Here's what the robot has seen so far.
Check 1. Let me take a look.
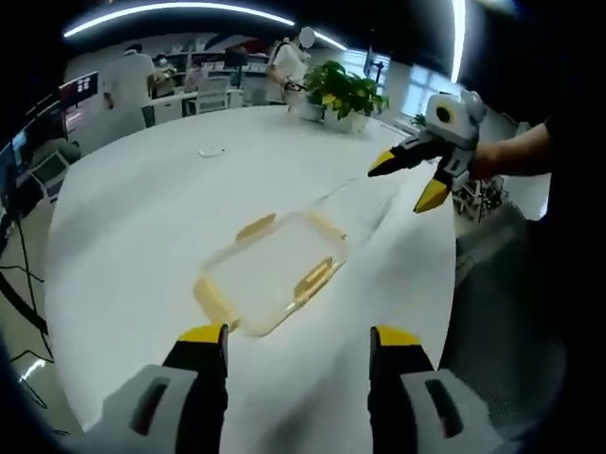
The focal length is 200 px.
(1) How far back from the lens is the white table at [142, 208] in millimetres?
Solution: Estimated at 265 millimeters.
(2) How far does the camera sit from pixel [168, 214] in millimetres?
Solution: About 266 millimeters from the camera.
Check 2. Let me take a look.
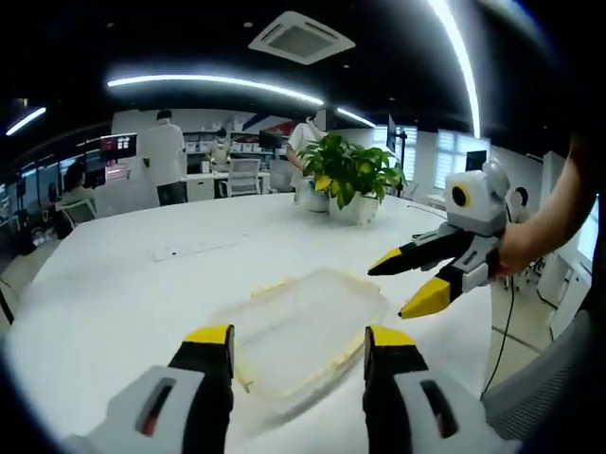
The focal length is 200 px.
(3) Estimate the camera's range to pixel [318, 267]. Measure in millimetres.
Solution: About 409 millimeters.
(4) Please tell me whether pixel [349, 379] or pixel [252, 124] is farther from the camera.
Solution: Pixel [252, 124] is farther.
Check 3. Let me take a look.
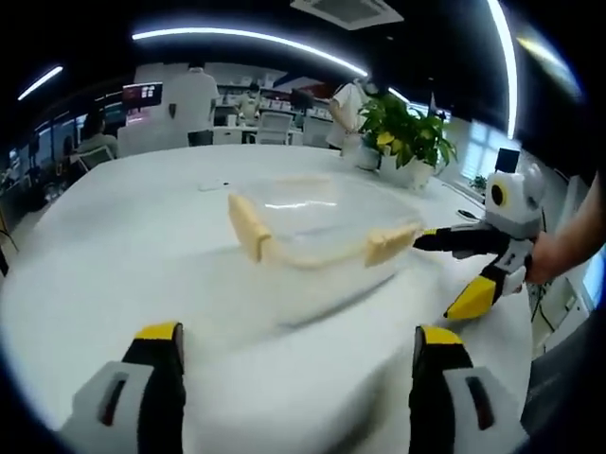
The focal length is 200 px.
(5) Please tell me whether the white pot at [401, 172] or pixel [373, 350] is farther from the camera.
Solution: I think the white pot at [401, 172].
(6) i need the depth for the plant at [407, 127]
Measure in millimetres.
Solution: Roughly 504 millimeters from the viewpoint.
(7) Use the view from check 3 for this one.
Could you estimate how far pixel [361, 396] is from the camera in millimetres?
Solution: The camera is 94 millimeters from pixel [361, 396].
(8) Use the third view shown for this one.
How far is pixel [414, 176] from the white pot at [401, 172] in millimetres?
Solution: About 46 millimeters apart.
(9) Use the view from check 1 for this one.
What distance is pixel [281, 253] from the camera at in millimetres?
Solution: Depth: 250 millimeters.
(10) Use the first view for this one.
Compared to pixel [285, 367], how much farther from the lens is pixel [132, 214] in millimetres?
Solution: Around 98 millimeters, I think.
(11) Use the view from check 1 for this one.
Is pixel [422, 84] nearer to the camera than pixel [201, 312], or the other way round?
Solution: Should be pixel [201, 312].
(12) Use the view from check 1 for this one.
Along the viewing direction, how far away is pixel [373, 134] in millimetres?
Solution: 941 millimeters.
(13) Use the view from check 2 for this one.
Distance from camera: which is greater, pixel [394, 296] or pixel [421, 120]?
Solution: Pixel [421, 120] is deeper.
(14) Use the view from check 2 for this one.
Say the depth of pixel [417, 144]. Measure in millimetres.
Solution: Looks like 4594 millimeters.
